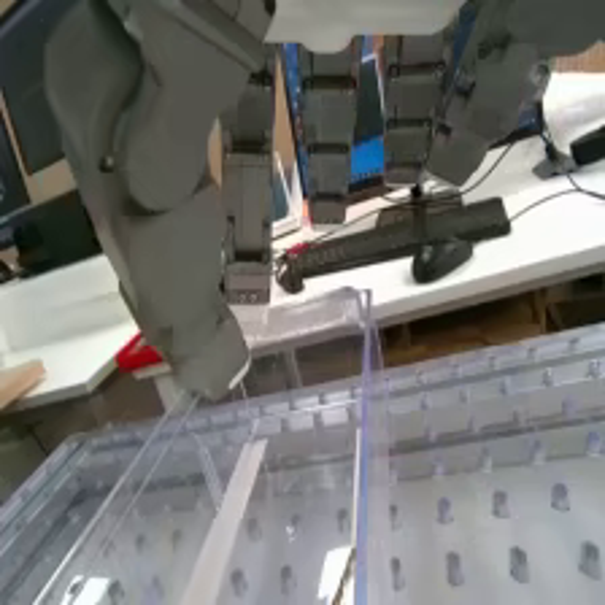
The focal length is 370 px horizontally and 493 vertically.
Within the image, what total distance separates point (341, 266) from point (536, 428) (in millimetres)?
547

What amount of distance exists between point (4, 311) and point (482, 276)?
1.210 meters

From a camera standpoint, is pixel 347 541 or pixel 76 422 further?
pixel 76 422

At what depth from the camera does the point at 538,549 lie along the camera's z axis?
146 millimetres

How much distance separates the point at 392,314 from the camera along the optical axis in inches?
21.66

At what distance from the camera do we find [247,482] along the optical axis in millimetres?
223

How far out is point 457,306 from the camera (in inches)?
21.19

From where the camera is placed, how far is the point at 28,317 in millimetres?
1020

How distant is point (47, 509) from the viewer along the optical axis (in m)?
0.273

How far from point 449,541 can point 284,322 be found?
0.138 m

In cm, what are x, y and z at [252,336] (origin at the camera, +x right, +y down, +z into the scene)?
(-3.8, 1.9, 25.9)

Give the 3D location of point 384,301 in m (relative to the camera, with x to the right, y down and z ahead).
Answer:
(0.117, 0.000, 0.552)

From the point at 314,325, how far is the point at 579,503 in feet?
0.500

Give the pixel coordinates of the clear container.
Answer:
[368, 452]

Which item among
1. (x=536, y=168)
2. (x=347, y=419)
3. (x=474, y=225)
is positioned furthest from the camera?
(x=536, y=168)

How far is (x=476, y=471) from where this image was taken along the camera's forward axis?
18.6 cm

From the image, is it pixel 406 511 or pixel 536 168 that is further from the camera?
pixel 536 168

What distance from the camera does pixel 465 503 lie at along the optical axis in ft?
0.566
